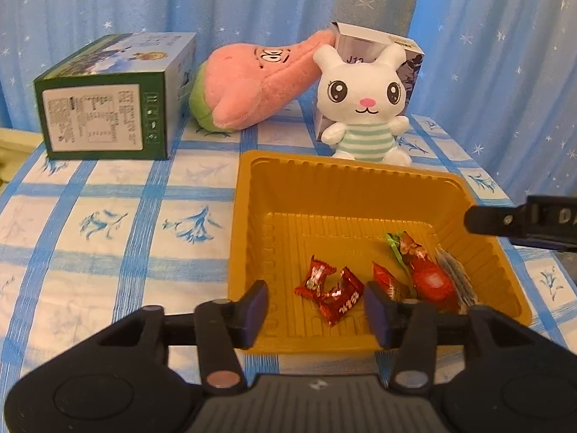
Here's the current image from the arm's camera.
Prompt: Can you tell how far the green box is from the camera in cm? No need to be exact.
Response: roughly 33 centimetres

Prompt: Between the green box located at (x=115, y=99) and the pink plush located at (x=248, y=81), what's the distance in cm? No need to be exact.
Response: roughly 19 centimetres

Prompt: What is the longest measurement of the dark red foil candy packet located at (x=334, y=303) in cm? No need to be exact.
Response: roughly 5 centimetres

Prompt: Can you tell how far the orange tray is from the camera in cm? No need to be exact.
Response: roughly 37 centimetres

